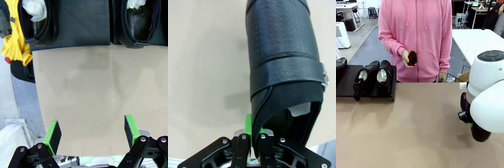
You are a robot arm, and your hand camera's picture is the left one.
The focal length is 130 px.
How far does the camera sit from the point at (14, 30) (cm)? Answer: 61.8
Please tell me whether the shoes at (140, 21) or the stand at (79, 24) is farther from the camera. Answer: stand
How much more distant from the viewpoint is the point at (77, 52) than the point at (47, 28) (cm)? Answer: 15.4
Find out if the point at (145, 53) is farther than 20cm from the camera
(yes/no) Answer: Yes.
